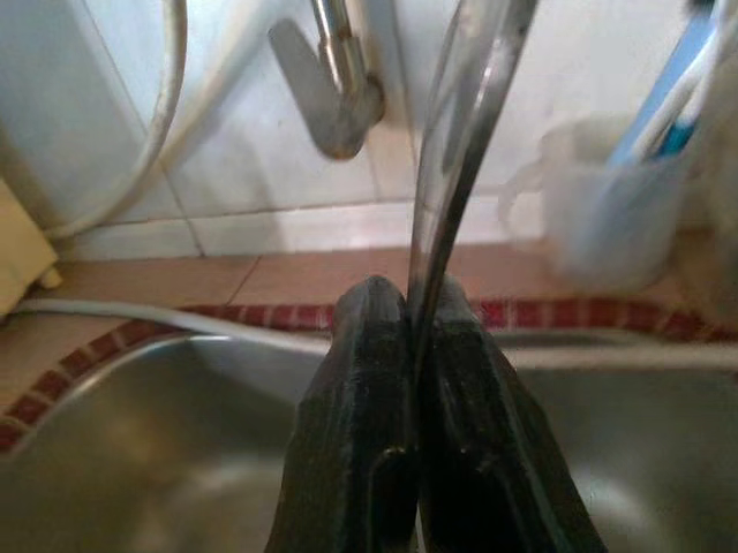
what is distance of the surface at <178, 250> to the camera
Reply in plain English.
The camera is 396 millimeters from the surface at <178, 250>.

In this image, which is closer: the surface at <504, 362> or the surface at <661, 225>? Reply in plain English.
Closer: the surface at <504, 362>

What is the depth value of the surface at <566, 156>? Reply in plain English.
244 millimeters, roughly.

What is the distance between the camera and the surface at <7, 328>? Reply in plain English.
Estimated at 357 millimeters.

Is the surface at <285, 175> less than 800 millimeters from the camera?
Yes

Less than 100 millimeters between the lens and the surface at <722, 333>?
No

